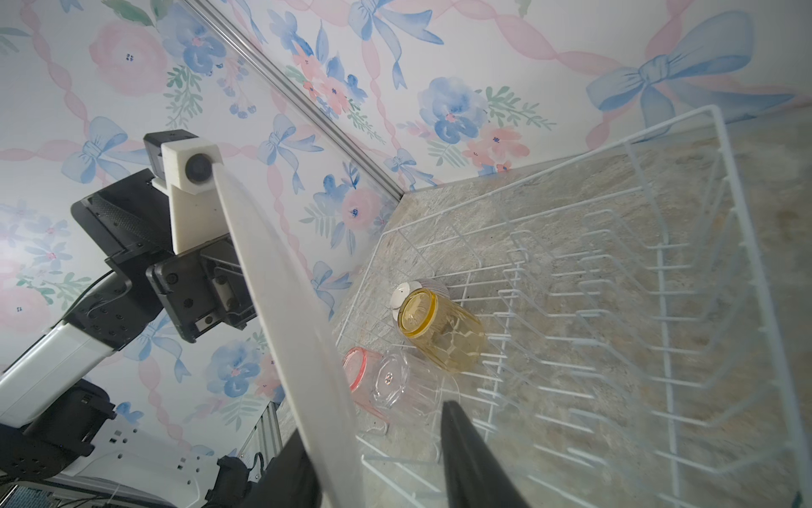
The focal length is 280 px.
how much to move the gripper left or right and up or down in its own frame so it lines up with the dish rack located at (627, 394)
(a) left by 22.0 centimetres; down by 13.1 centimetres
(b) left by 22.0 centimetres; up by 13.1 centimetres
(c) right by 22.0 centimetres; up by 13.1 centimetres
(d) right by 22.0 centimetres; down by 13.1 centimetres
(d)
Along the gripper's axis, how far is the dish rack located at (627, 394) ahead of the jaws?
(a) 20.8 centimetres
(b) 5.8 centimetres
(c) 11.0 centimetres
(c)
